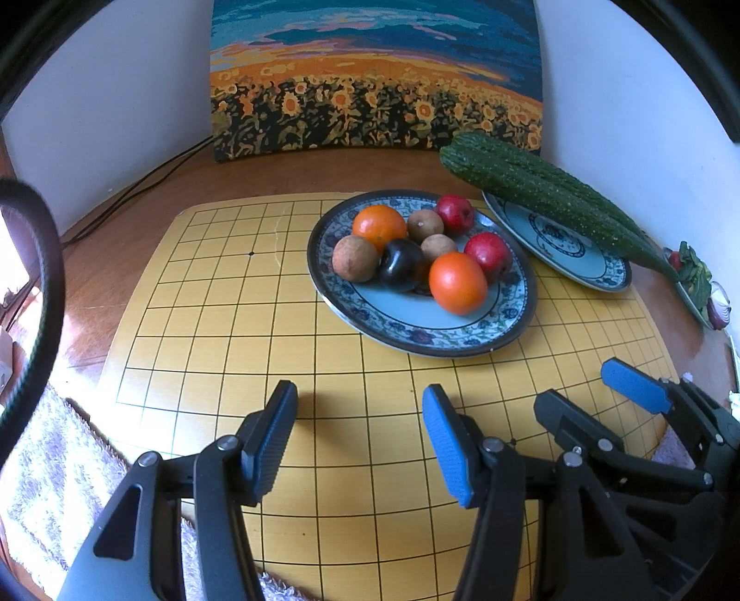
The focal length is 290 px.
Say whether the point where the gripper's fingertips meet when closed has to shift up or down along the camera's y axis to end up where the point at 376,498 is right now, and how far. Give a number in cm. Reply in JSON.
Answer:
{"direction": "down", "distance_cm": 4.1}

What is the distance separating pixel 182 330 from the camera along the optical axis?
0.471 feet

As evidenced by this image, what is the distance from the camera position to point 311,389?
0.422ft

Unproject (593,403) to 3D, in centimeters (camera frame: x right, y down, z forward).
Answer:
(14.5, 5.4, 12.3)

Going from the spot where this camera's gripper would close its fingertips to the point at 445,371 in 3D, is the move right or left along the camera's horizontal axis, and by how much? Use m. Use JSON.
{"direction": "right", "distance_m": 0.045}

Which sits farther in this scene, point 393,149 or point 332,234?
point 393,149

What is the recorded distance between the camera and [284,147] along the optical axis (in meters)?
0.300

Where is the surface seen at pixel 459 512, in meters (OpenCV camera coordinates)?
(0.044, 0.085, 0.095)

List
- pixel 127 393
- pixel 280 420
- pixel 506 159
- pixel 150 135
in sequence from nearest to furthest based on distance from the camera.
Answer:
pixel 280 420
pixel 127 393
pixel 506 159
pixel 150 135

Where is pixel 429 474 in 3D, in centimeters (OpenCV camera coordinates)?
(3.1, 6.9, 10.6)

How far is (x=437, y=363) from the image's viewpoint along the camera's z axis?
0.139m

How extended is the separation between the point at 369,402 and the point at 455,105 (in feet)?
1.276

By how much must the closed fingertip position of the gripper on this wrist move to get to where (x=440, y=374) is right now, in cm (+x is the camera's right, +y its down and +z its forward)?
(4.2, -0.5, 0.5)

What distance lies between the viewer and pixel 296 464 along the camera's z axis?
107 mm

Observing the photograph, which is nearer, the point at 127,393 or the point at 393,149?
the point at 127,393

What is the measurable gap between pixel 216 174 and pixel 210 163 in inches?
1.93

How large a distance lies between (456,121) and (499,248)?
0.922 feet

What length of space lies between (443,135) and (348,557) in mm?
433

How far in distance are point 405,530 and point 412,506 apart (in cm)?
1.1

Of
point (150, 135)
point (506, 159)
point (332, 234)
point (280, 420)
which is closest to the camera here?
point (280, 420)

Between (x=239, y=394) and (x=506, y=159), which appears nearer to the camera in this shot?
(x=239, y=394)

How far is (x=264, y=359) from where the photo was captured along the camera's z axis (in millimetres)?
136

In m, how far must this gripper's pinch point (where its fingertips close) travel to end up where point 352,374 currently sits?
0.008

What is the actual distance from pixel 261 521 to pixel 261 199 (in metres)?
0.237

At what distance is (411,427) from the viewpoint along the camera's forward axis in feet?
0.391

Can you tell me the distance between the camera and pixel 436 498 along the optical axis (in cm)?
9.9

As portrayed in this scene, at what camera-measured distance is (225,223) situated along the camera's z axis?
0.672 feet
